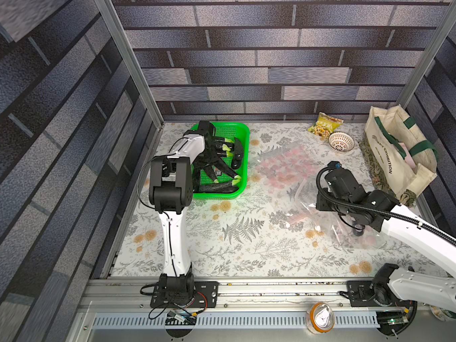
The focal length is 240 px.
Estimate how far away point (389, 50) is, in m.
0.99
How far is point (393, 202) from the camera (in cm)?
54.4
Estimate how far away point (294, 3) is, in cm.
85.1
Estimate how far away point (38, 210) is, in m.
0.60
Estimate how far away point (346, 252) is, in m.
0.84
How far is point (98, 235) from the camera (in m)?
0.82
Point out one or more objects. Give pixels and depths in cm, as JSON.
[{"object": "yellow snack packet", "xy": [325, 125], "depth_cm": 116.2}, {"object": "beige tote bag green handles", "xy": [408, 159], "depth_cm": 91.1}, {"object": "aluminium base rail", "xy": [267, 311], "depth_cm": 74.3}, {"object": "small patterned bowl", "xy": [340, 140], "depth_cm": 113.3}, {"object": "tape roll", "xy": [320, 317], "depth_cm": 62.3}]
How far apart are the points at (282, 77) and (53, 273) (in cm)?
101.0
